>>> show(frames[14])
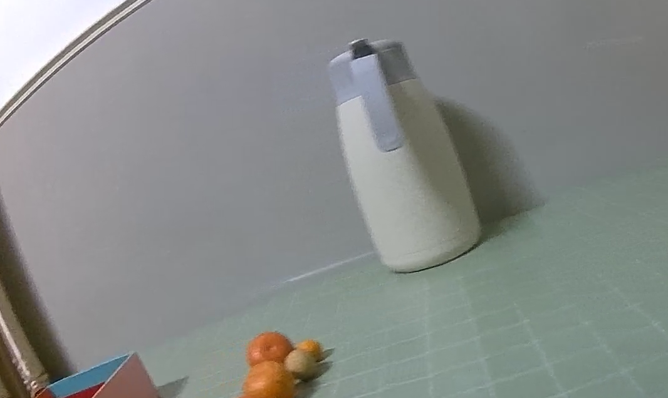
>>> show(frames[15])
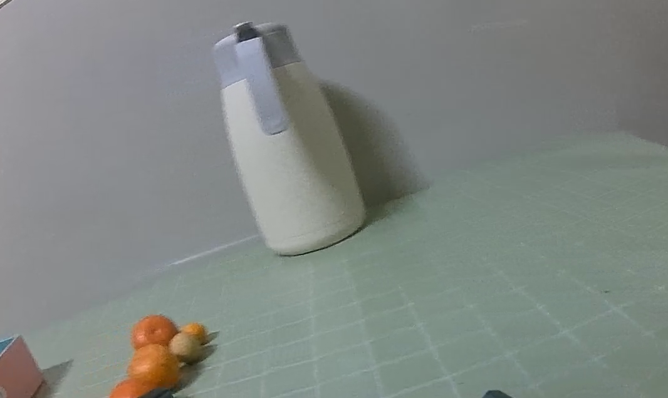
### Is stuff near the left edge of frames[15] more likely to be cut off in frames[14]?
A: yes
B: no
B

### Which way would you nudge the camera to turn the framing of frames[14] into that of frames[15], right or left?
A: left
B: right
B

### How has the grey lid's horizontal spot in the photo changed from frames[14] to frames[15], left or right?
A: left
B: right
A

